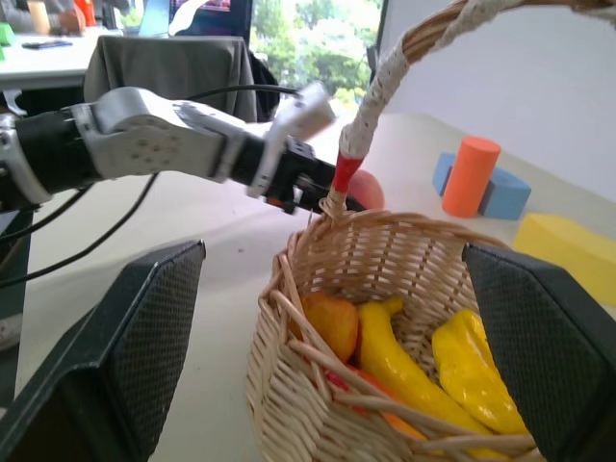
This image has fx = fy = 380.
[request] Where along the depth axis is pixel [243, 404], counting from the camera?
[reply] 25.4 cm
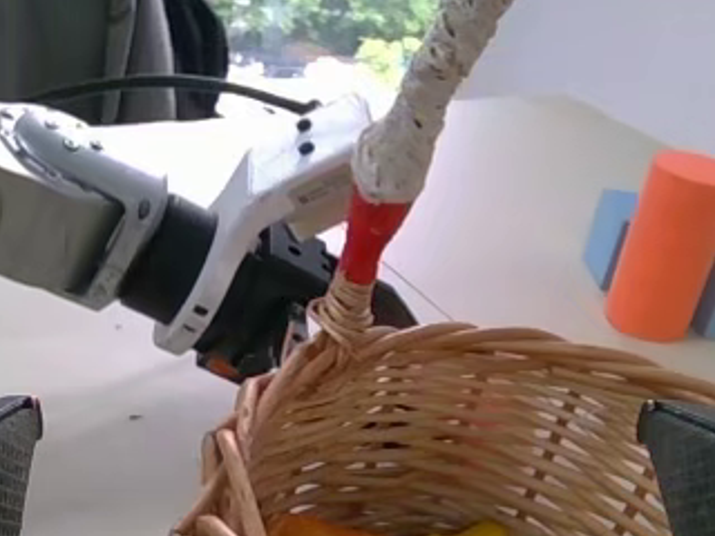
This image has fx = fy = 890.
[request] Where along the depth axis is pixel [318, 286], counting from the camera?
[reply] 32.7 cm
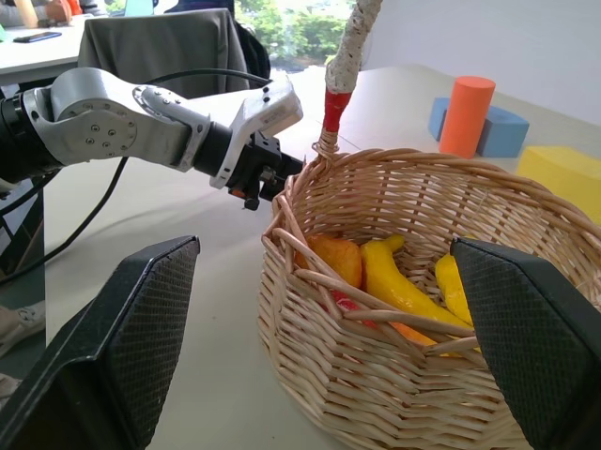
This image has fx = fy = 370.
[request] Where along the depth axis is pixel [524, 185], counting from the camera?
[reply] 26.0 cm
